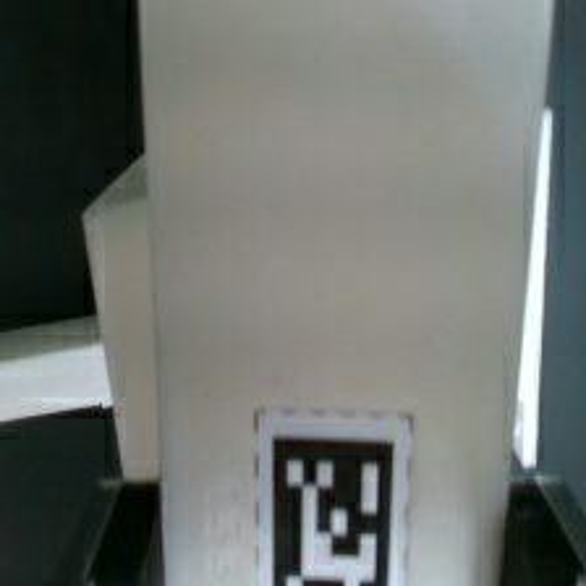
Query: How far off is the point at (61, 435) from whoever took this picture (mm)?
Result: 264 mm
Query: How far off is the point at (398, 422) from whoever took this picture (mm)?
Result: 69 mm
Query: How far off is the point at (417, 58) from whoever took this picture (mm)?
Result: 61 mm
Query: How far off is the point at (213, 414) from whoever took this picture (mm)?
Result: 70 mm
